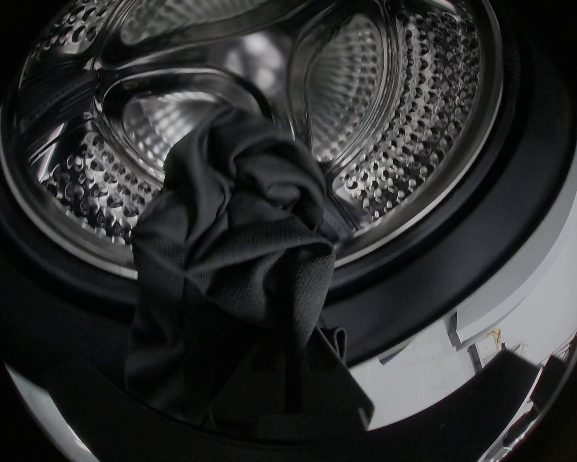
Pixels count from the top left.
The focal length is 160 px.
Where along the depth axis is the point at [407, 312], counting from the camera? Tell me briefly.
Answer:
About 8.8 cm from the camera.
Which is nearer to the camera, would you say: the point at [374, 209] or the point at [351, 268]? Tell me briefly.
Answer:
The point at [351, 268] is nearer the lens.
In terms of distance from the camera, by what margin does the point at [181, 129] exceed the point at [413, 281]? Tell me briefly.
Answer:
Looks like 8.3 cm.
